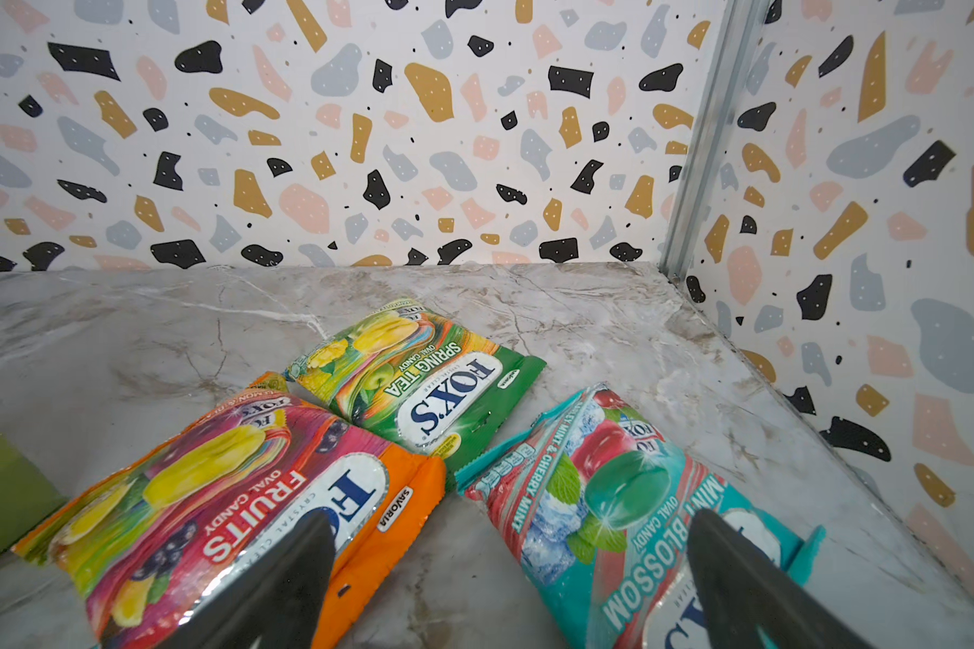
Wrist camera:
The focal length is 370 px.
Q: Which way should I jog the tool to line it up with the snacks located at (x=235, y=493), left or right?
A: I'd say left.
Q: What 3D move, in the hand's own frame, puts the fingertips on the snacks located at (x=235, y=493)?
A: Move 5.4 in to the left, 2.4 in down and 2.4 in forward.
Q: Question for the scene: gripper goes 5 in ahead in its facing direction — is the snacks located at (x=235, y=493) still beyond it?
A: Nope
